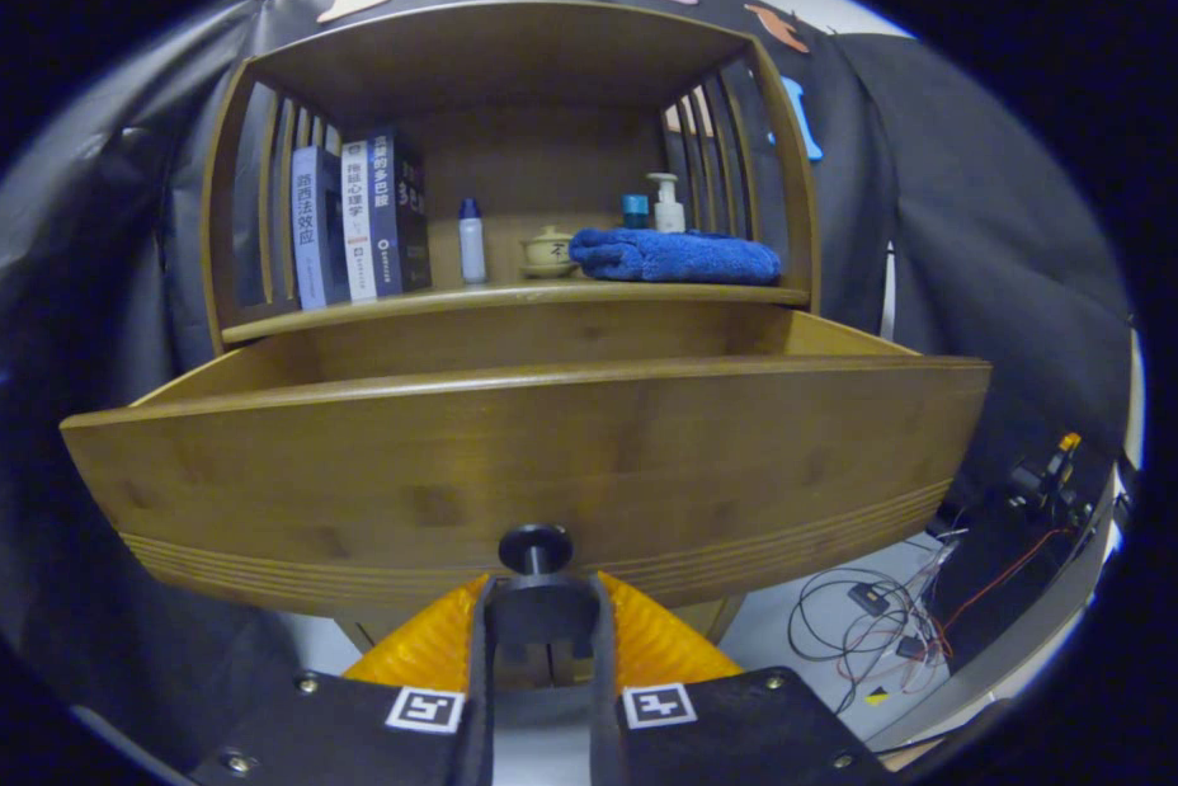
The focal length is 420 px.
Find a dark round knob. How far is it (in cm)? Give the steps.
Position in the image: (533, 546)
Edge pixels: (498, 550), (573, 550)
Size in the image = 573 - 498 = 75 px
Actual size ~ 2.8 cm
Distance from the camera = focal length * actual size / size in the image = 420 * 2.8 / 75 = 15.7 cm
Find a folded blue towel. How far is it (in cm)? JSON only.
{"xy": [677, 258], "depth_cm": 32.4}
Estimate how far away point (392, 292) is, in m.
0.462
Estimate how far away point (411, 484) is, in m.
0.142
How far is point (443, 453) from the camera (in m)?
0.137
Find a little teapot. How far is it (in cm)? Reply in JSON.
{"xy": [549, 253], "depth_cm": 50.2}
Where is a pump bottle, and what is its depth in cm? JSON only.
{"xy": [667, 203], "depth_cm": 50.9}
